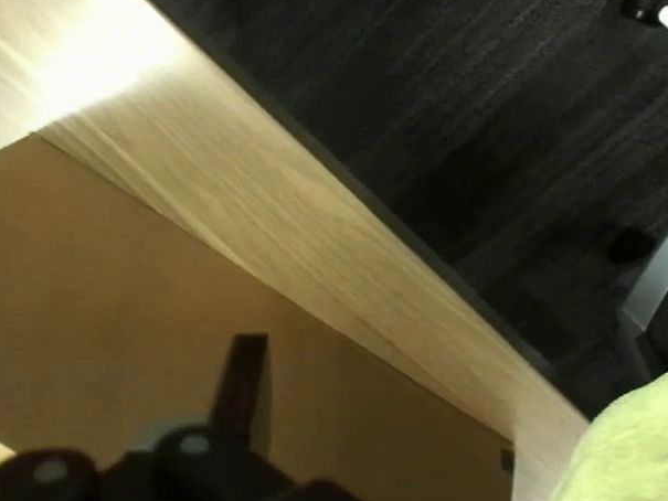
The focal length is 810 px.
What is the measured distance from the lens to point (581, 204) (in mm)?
1323

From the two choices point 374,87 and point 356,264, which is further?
point 374,87

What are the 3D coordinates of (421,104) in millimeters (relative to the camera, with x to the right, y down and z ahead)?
(142, -239, 1322)

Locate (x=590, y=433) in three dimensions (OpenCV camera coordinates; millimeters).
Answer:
(138, 99, 436)

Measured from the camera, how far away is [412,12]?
49.69 inches

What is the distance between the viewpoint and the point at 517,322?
1443 millimetres

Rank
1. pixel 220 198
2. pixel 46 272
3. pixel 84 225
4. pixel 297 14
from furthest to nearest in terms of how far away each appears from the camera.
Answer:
pixel 297 14 > pixel 220 198 > pixel 84 225 > pixel 46 272

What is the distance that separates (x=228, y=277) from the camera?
63.3 cm

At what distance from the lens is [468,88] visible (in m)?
1.291

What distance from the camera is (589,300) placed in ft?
4.549

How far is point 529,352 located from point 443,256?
79.2cm

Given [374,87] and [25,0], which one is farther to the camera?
[374,87]

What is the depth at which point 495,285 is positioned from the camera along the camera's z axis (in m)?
1.425

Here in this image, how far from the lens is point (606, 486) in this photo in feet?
1.279

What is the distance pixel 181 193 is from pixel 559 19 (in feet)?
2.602

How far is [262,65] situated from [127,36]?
787 millimetres

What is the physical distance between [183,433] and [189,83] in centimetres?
51.0

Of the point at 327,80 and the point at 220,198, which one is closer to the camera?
the point at 220,198

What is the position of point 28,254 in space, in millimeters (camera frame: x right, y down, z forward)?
(-202, 3, 536)

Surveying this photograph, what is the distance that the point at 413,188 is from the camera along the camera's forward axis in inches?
54.61

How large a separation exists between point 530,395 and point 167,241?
12.18 inches

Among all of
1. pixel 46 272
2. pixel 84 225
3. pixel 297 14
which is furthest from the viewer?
pixel 297 14

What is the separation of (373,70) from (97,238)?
818 mm
